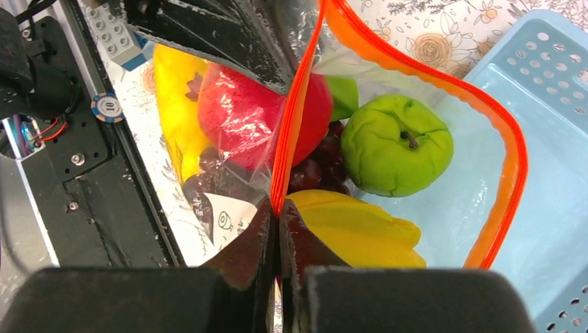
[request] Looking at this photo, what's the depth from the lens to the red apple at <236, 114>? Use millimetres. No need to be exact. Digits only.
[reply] 182
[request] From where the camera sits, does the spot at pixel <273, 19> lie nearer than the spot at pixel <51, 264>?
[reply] Yes.
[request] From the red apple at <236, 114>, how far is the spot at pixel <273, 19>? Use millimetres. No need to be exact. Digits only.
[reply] 51
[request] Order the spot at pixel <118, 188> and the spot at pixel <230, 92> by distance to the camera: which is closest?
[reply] spot at pixel <230, 92>
